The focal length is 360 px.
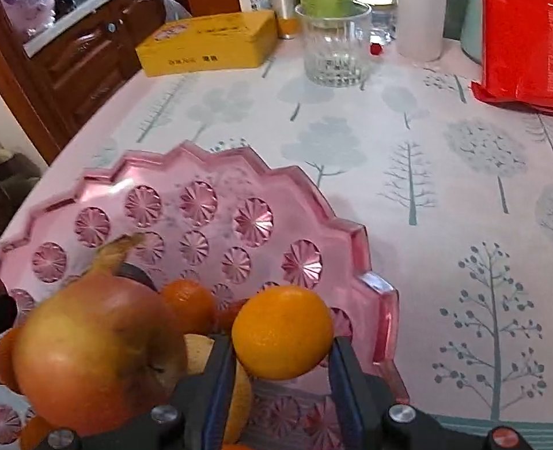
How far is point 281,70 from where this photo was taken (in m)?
0.409

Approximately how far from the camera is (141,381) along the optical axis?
9.9 cm

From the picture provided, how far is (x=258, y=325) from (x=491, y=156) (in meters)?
0.285

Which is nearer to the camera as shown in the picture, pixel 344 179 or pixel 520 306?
pixel 520 306

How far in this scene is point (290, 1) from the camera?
42.4 cm

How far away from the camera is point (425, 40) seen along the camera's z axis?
0.375 m

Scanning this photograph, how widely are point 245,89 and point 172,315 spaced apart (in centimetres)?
32.5

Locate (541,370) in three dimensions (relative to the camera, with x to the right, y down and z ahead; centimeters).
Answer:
(17.2, 9.0, 16.5)

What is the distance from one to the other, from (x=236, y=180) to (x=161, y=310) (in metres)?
0.111

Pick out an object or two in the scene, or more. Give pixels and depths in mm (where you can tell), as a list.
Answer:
- pink glass fruit plate (142,172)
- white squeeze bottle (421,8): 343 mm
- large yellow-red apple (95,353): 91 mm
- yellow box (205,42): 405 mm
- glass tumbler (331,45)
- orange (283,330): 105 mm

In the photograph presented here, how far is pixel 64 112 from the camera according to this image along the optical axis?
105.7cm

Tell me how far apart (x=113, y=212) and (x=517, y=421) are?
30.4cm

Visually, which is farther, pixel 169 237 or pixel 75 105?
pixel 75 105

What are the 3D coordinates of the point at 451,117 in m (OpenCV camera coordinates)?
(0.178, -0.113, 0.318)

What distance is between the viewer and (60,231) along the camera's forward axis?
226 mm

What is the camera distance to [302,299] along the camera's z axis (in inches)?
4.42

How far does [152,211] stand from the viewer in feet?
0.772

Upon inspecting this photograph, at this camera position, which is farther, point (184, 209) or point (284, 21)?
point (284, 21)
